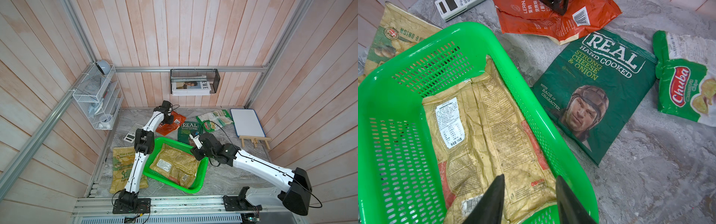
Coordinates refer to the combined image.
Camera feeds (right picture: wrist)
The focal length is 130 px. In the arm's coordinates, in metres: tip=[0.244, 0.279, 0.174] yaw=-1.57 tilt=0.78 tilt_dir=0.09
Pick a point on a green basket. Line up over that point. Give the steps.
Green basket: at (466, 32)
Where the gripper would land: (537, 167)
Error right in the image ≈ -0.128 m
Error up in the image ≈ 0.220 m
Image right, in the arm's axes = (cos(yaw), sin(yaw)) = (cos(-1.57), sin(-1.57)) = (0.001, -1.000)
Image up, in the arm's axes = (-sin(yaw), cos(yaw)) = (1.000, 0.001)
Move = error right × image right + error up × image up = -0.128 × (0.001, -1.000) + 0.220 × (1.000, 0.001) = (0.220, 0.128) m
Target = tip + move = (0.244, 0.279) + (0.220, 0.128) = (0.464, 0.407) m
Length of the move = √(0.220² + 0.128²) = 0.255 m
Lined up before the move (within 0.02 m)? 0.255 ≥ 0.02, so no
